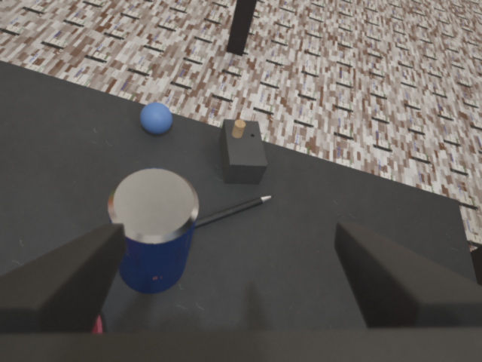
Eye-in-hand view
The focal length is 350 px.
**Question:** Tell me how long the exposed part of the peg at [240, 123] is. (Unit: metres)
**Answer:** ~0.019 m

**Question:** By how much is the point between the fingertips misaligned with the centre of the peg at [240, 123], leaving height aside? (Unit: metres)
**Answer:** ~0.241 m

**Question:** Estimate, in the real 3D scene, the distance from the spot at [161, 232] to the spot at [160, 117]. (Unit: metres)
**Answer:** ~0.217 m

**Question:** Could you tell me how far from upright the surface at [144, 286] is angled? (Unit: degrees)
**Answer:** ~0 deg

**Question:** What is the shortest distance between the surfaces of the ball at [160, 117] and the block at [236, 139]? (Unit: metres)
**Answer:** ~0.064 m

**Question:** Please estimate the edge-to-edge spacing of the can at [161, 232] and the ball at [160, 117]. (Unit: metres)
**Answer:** ~0.131 m

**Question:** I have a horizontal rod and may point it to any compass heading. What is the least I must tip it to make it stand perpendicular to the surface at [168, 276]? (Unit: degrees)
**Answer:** ~0 deg

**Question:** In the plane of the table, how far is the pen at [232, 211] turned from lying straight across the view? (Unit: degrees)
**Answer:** ~29 deg

